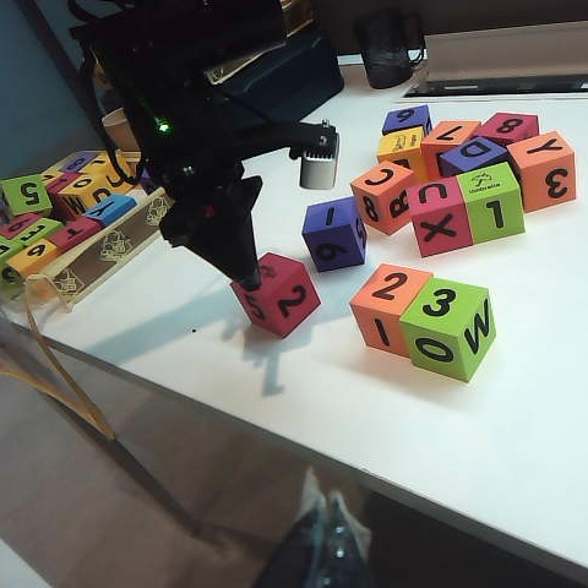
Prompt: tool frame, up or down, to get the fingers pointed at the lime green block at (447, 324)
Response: down

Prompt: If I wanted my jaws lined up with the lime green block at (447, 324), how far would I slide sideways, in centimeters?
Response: 5.3 to the right

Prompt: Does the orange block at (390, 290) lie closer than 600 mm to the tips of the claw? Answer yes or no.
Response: yes

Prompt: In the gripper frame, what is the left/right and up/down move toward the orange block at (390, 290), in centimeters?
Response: 1.3 to the right, 14.4 down

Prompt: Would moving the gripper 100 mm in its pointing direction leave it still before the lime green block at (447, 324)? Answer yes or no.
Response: yes

